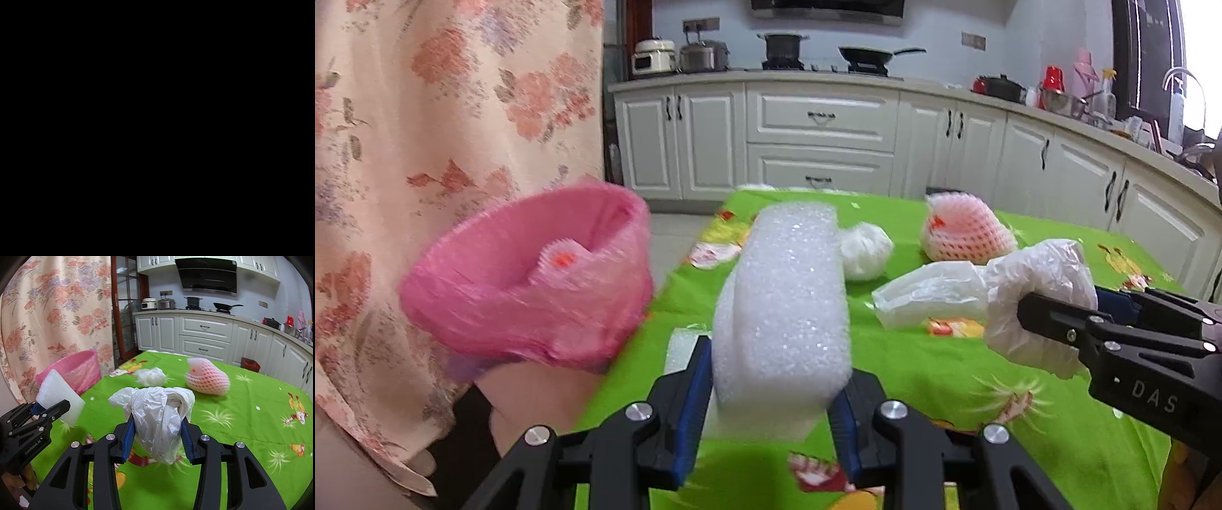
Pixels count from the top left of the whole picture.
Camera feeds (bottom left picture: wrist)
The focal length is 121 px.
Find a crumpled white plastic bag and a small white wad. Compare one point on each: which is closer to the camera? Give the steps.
Crumpled white plastic bag: pixel (156, 420), depth ≈ 10.0 cm
Small white wad: pixel (150, 377), depth ≈ 28.1 cm
Compare the depths: 10.0 < 28.1
Answer: crumpled white plastic bag
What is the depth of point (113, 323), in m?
1.70
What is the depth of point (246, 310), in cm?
123.1
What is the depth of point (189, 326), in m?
1.45
